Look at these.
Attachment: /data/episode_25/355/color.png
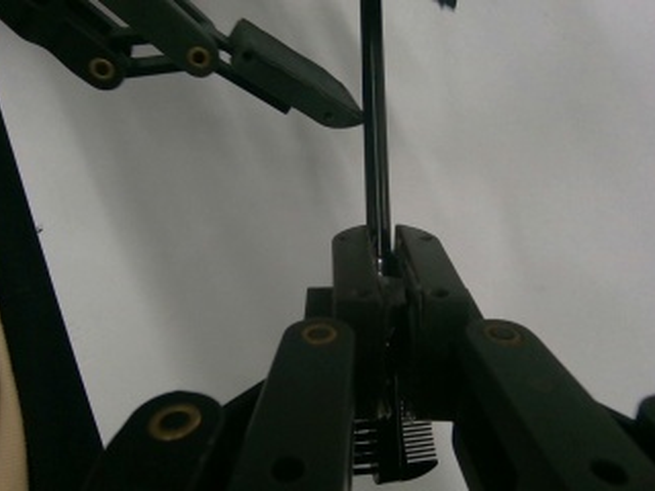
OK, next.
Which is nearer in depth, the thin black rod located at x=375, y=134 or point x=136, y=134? the thin black rod located at x=375, y=134
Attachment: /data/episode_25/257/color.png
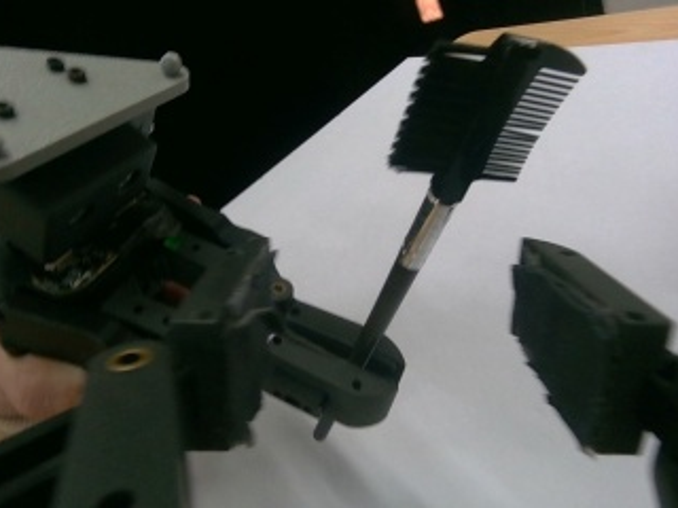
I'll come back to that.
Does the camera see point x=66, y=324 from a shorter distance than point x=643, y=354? no
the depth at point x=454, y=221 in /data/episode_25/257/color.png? I'd estimate 30.5 centimetres.
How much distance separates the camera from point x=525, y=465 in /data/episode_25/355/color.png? 5.1 centimetres or so.
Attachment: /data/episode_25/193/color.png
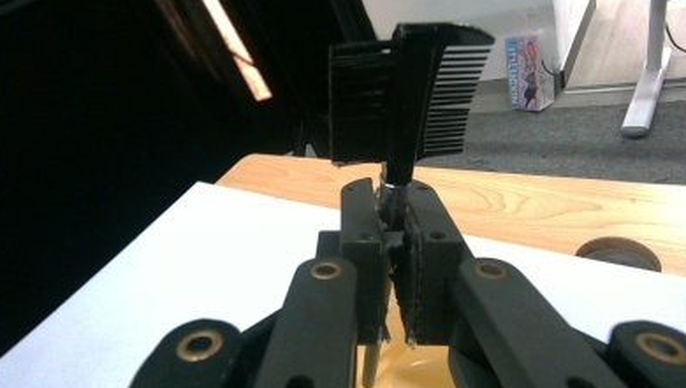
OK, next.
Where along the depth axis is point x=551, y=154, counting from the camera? Roughly 123.8 centimetres.
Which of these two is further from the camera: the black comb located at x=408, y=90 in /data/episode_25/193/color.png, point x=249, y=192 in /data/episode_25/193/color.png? That's point x=249, y=192 in /data/episode_25/193/color.png.
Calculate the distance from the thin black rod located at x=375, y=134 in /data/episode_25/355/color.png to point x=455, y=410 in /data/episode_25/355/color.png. ~6.3 centimetres
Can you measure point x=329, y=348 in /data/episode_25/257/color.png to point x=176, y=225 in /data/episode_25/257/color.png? It comes to 7.5 centimetres.
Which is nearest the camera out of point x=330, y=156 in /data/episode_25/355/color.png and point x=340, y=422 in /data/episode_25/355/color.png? Point x=340, y=422 in /data/episode_25/355/color.png is closer to the camera.
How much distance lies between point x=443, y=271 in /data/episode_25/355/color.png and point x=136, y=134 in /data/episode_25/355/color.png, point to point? About 16.8 centimetres apart.
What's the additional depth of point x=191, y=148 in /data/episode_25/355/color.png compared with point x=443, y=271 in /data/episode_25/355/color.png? By about 11.0 centimetres.
